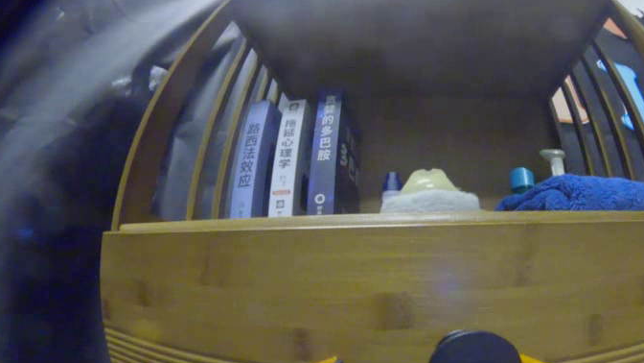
The folded blue towel seen at (x=599, y=195) and the point at (x=605, y=243) sit about 8.7 centimetres from each other.
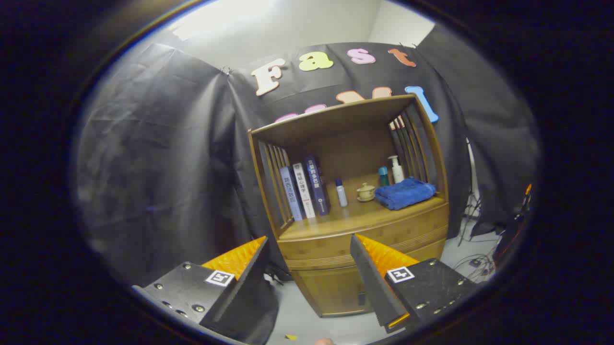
The wooden cabinet seen at (x=326, y=247) and the small bottle seen at (x=341, y=192) sit about 31.3 centimetres from each other.
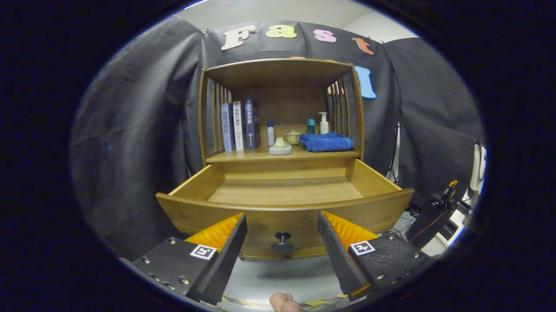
The point at (x=293, y=181) and the folded blue towel seen at (x=326, y=141) sit about 20.8 centimetres from each other.
